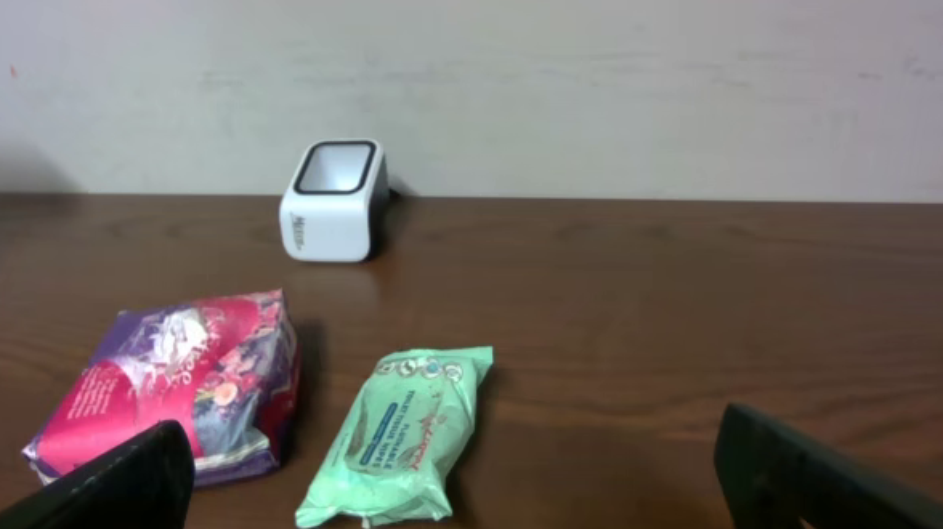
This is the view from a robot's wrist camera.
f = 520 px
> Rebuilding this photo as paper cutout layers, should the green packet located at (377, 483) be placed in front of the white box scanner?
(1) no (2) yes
2
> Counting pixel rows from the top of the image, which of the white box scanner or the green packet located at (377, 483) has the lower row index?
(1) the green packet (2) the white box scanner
2
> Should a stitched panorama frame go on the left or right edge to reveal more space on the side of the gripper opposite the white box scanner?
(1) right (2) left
1
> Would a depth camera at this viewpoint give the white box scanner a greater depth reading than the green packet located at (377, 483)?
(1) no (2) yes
2
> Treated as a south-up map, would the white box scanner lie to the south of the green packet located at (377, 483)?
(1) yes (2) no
1
